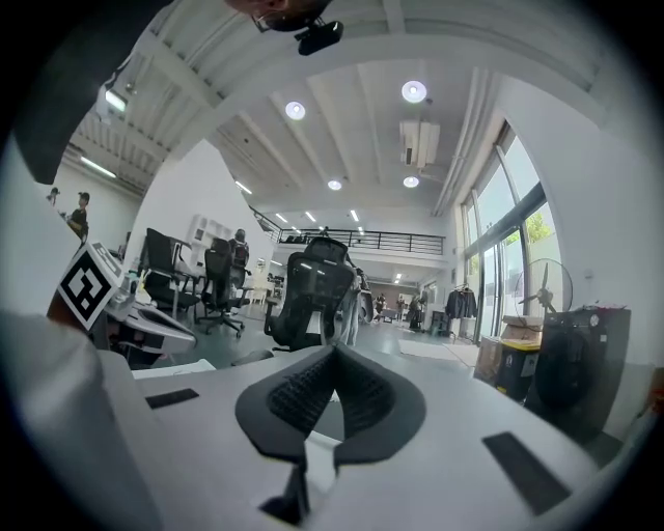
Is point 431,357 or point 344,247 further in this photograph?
point 431,357

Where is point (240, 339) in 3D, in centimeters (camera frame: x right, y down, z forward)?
(-123.3, 90.5, 172.9)

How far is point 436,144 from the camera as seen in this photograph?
3.65 m

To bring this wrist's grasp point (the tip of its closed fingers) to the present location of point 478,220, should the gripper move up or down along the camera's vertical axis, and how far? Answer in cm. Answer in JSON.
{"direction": "up", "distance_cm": 154.5}

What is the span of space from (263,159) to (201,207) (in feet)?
16.00

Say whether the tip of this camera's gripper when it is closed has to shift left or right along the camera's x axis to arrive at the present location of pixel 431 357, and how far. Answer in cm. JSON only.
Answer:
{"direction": "right", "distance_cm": 168.0}

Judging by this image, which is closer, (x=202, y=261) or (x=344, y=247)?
(x=344, y=247)

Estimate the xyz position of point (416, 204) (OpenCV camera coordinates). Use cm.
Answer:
(370.3, -298.0, 650.4)

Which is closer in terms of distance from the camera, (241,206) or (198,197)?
(198,197)

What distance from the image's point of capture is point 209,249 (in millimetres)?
1720

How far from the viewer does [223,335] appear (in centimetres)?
167.1

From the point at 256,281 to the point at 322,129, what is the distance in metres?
5.91

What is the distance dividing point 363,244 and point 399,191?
121.12 inches

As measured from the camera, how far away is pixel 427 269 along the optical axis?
21.029 ft

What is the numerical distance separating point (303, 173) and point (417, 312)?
27.683ft

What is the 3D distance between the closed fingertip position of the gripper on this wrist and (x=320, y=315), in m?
1.05

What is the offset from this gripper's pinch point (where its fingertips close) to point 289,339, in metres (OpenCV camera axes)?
(-0.324, 0.450, 0.933)

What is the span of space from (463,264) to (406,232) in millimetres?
2895

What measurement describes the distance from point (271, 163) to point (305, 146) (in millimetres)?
2297

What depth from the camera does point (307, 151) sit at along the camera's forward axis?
5394 millimetres

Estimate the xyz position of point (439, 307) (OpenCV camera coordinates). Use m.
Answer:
(3.949, 1.473, 5.313)

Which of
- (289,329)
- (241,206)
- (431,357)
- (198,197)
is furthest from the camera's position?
(241,206)

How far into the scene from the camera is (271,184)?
26.695 feet

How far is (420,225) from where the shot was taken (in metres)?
6.55

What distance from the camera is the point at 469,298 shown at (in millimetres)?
3583

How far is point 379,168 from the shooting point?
18.642 feet

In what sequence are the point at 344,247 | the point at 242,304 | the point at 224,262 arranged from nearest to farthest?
the point at 344,247 < the point at 224,262 < the point at 242,304
